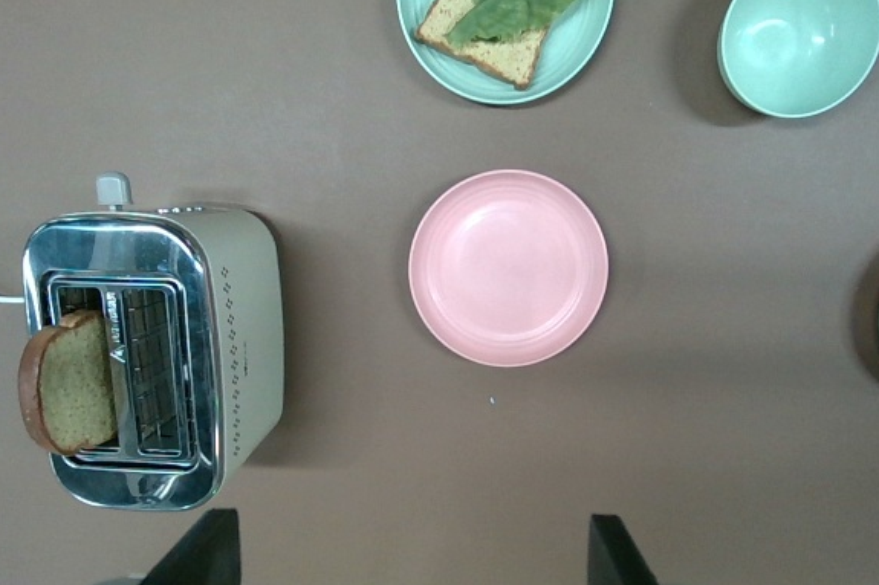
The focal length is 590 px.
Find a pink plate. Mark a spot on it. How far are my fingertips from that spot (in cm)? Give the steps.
Where the fingertips would meet: pixel (415, 546), depth: about 16.4 cm
Pink plate: pixel (506, 269), depth: about 61.5 cm
Forward = object depth - fingertip depth = 61.5 - 16.4 = 45.1 cm
Right of the fingertips: about 6.6 cm
Down from the fingertips: about -11.7 cm
Total distance = sqrt(forward^2 + right^2 + down^2) = sqrt(45.1^2 + 6.6^2 + (-11.7)^2) = 47.1 cm
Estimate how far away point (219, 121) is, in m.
0.594
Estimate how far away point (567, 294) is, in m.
0.616
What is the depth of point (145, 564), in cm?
71.0
